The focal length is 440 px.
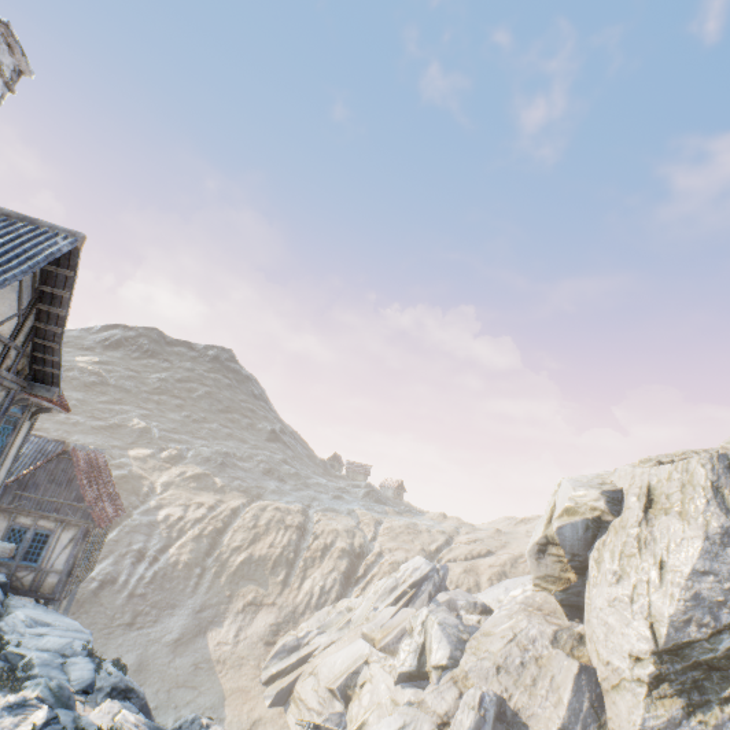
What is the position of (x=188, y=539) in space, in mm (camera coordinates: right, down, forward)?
(-19495, 19195, 50156)

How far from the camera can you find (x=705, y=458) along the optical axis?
23.9 metres

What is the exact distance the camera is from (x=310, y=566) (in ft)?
169

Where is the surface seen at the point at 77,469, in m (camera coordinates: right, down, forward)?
(-12.68, 4.56, 19.82)

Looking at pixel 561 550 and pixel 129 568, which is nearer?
pixel 561 550

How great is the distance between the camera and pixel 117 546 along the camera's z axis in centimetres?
4535

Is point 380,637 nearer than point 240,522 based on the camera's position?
Yes

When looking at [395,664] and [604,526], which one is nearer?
[604,526]

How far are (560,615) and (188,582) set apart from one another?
33.9 metres

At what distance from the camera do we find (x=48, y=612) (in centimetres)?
1740

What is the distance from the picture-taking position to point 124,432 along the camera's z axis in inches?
2917

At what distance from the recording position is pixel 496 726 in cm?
2471

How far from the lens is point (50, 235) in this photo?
8565 mm

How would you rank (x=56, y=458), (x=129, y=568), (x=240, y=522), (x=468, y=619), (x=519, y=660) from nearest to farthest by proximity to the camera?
(x=56, y=458)
(x=519, y=660)
(x=468, y=619)
(x=129, y=568)
(x=240, y=522)

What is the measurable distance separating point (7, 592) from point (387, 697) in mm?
23748

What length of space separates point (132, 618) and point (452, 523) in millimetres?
53997

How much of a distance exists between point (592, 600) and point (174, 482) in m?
54.8

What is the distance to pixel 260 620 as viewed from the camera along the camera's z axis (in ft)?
139

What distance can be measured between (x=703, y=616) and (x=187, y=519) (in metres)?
50.5

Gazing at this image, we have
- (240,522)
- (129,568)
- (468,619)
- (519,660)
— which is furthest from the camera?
(240,522)

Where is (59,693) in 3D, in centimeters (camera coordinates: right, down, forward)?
(-755, 808, 1147)

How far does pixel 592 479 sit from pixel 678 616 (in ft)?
42.7

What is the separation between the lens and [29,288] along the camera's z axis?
8.94 meters
